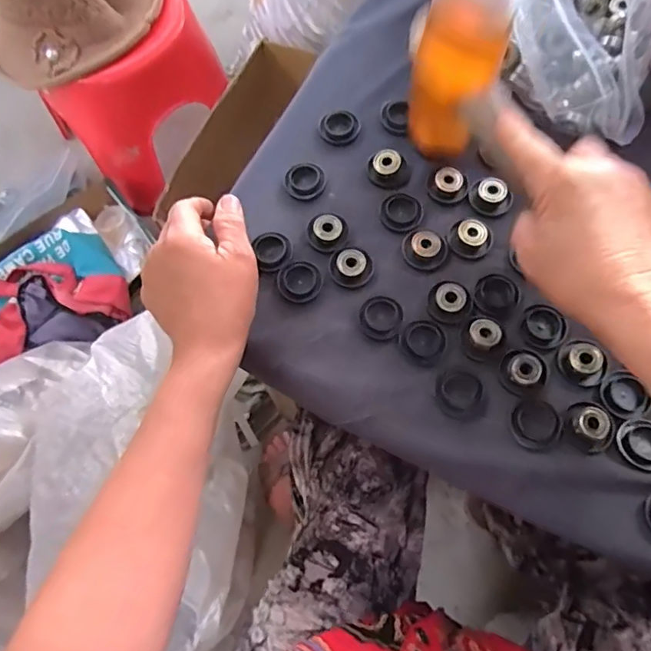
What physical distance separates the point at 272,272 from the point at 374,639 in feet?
0.921

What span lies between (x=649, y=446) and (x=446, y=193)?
232mm

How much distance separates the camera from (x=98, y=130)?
2.927ft

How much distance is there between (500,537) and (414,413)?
0.416 m

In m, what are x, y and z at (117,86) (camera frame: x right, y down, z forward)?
(-0.323, -0.371, 0.855)

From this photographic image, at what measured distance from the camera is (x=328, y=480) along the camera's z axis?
44.2 cm

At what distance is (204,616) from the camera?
26.40 inches

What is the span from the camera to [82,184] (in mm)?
941

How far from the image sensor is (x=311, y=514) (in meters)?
0.448

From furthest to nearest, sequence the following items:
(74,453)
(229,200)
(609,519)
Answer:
(74,453), (229,200), (609,519)

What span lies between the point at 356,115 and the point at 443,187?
100mm

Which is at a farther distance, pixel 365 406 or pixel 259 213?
pixel 259 213

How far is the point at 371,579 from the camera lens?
42.9 cm

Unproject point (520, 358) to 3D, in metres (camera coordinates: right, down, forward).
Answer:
(0.133, 0.023, 0.369)

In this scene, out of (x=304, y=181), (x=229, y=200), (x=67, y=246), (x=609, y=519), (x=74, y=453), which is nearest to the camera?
(x=609, y=519)

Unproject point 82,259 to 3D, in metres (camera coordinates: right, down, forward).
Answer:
(-0.378, -0.103, 0.853)

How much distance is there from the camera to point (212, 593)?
25.88 inches

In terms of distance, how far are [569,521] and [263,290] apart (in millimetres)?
263

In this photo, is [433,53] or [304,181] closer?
[433,53]

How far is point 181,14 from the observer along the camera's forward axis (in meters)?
0.863

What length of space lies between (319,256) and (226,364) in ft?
0.377

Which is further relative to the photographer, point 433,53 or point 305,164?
point 305,164

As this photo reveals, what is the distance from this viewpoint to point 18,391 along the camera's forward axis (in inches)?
25.68
